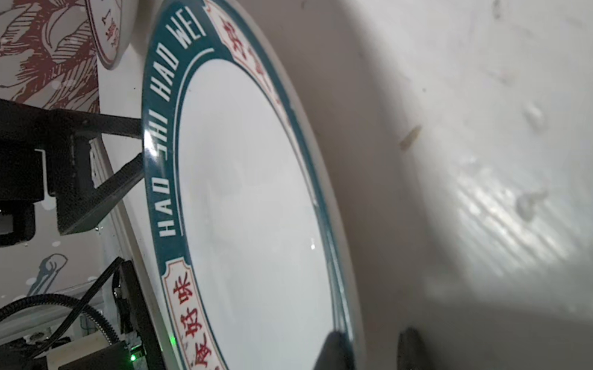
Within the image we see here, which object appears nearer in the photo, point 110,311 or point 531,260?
point 531,260

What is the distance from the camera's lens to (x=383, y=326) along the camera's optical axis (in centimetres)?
10.7

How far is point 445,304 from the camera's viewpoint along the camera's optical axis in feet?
0.281

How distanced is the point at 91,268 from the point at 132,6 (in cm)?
58.3

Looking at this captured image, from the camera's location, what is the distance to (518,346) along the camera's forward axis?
7.2cm

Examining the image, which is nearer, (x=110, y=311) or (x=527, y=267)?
(x=527, y=267)

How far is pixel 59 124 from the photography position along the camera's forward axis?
25.8 cm

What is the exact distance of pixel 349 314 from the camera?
87 mm

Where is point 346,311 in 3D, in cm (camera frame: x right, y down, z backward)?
(1.1, 2.4, -8.8)

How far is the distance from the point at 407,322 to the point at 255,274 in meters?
0.072

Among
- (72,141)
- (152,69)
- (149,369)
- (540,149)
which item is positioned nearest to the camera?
(540,149)

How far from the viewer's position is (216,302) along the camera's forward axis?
20.5 centimetres

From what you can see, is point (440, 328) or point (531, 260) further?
point (440, 328)

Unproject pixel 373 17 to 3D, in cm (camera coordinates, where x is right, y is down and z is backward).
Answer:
(1.7, -3.3, -8.2)

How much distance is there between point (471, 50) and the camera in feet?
0.206

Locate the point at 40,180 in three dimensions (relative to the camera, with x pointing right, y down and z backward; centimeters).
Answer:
(-13.7, -0.6, -26.0)

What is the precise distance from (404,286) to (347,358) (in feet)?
0.064

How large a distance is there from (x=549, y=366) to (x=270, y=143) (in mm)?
87

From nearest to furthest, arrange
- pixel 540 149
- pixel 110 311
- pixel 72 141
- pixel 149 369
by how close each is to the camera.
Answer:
pixel 540 149
pixel 72 141
pixel 149 369
pixel 110 311

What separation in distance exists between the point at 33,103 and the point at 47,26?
9.5 cm

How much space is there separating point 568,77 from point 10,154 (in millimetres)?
267

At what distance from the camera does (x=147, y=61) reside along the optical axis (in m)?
0.189

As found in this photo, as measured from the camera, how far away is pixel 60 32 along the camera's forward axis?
517mm
